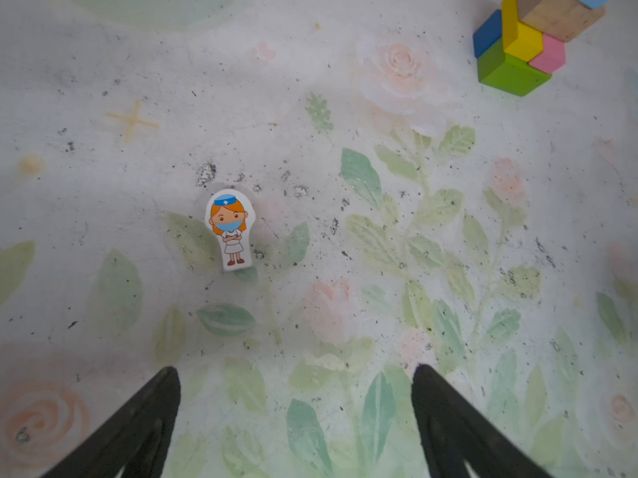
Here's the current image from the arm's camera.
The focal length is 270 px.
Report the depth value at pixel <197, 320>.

That's 17 centimeters.

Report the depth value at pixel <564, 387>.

That's 26 centimeters.

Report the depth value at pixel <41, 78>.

That's 16 centimeters.

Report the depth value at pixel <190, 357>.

That's 16 centimeters.

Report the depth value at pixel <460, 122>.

That's 28 centimeters.

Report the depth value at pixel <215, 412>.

That's 16 centimeters.

